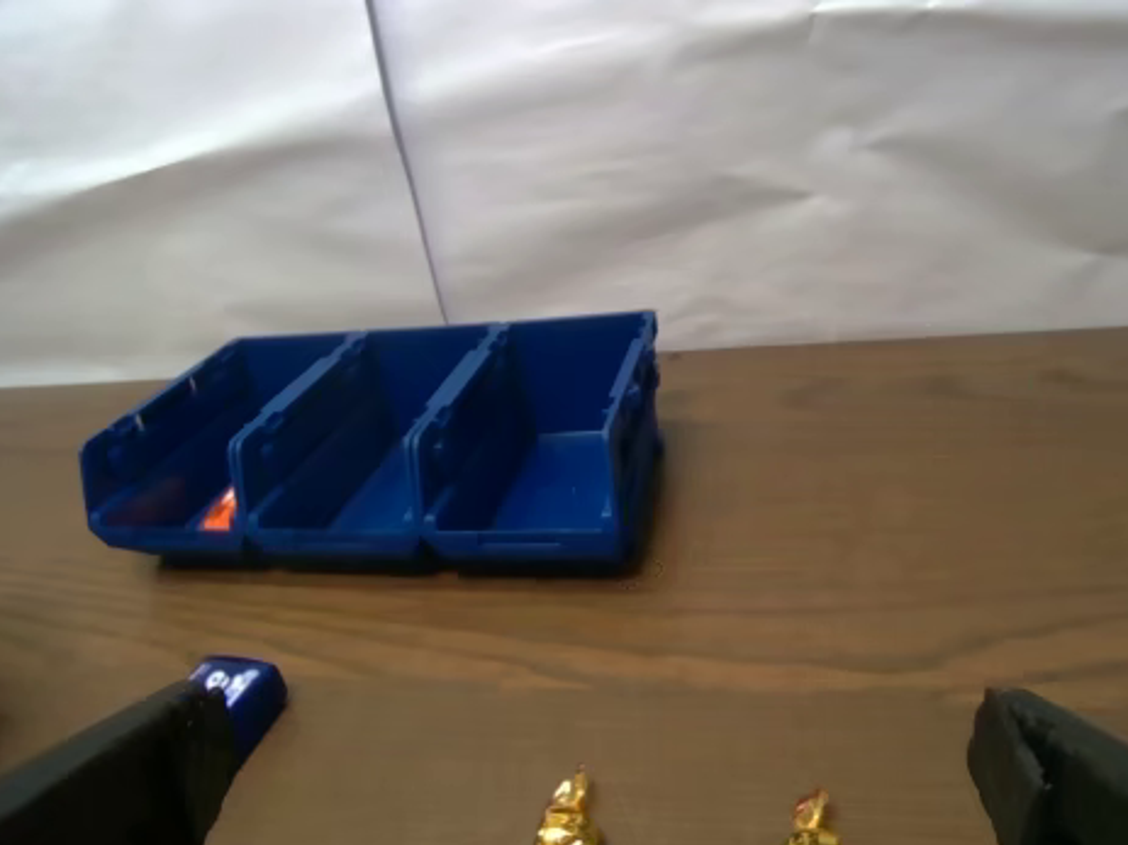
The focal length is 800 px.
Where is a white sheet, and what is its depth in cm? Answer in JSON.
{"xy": [123, 198], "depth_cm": 65.1}
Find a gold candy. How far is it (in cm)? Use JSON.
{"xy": [573, 829], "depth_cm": 26.9}
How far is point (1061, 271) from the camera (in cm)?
54.4
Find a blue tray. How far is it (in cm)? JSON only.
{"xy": [454, 441], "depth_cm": 41.5}
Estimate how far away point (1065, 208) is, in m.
0.52
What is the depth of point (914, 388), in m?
0.52
